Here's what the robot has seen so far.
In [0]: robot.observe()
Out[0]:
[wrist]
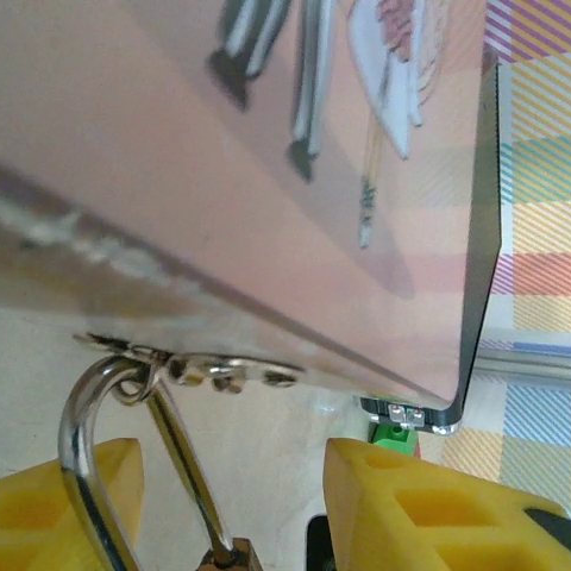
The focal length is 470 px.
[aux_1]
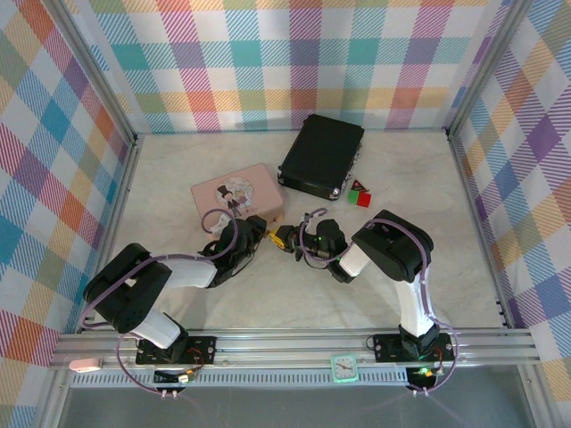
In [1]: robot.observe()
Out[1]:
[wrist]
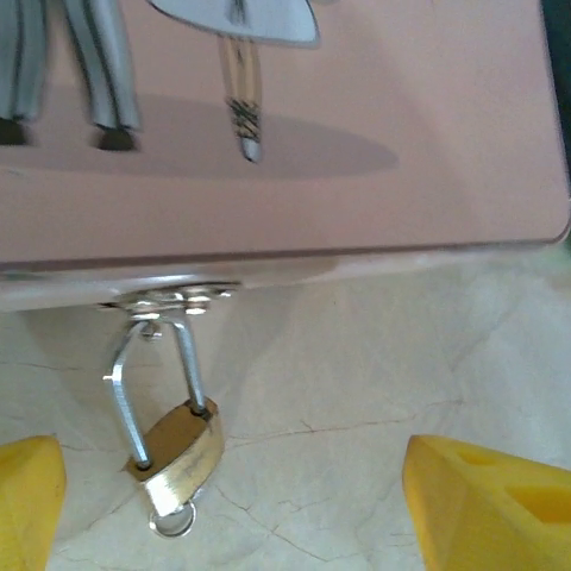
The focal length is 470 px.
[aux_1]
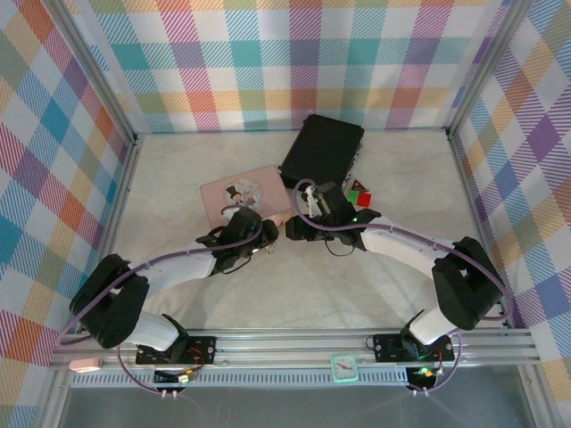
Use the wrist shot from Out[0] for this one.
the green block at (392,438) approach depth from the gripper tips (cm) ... 19.8
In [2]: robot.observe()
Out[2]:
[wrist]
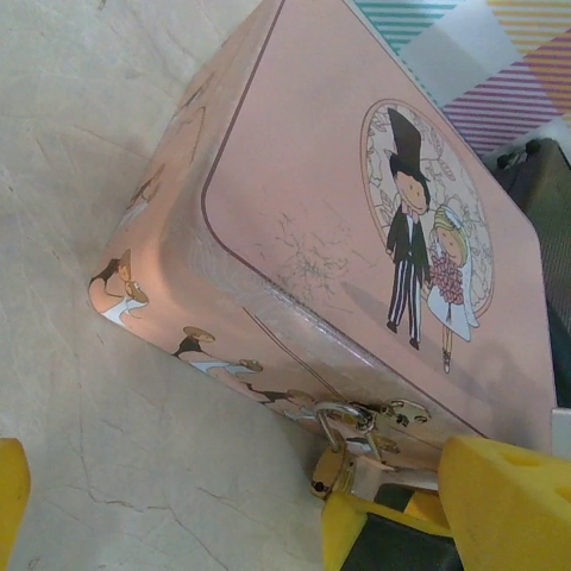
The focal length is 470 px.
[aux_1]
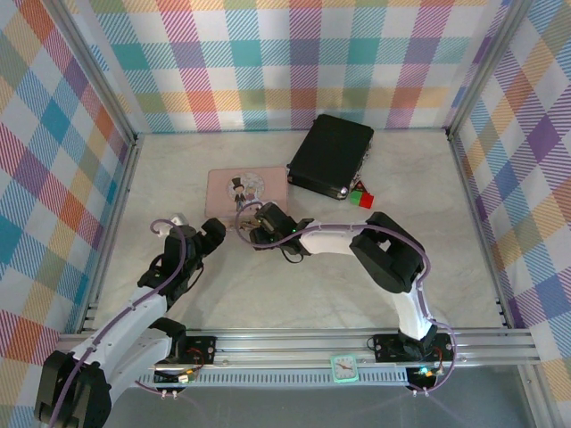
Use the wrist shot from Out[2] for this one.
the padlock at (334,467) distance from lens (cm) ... 23.4
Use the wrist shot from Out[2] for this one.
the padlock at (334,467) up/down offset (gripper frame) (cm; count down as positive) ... 11.1
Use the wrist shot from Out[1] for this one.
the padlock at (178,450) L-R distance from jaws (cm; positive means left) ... 1.4
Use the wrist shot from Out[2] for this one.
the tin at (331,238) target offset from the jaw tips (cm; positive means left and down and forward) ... -3.7, -1.4, 9.3
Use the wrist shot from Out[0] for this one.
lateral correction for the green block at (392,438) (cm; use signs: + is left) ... -12.4
